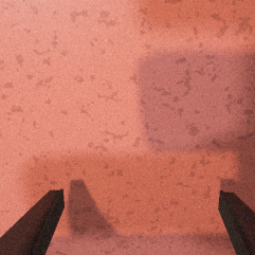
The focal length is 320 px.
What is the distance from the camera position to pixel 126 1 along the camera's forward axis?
0.420 ft

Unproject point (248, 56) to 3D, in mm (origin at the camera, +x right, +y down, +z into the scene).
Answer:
(55, -32, 143)

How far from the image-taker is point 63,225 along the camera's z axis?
0.615 ft

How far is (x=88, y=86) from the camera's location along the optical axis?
0.476ft

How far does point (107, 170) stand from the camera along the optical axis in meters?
0.17

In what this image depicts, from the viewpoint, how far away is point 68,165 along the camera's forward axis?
0.17m

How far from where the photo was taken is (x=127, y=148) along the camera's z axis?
0.16 metres

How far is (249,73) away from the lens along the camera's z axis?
0.483ft

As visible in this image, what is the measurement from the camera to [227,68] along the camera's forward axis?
0.477ft

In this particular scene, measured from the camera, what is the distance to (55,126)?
154mm
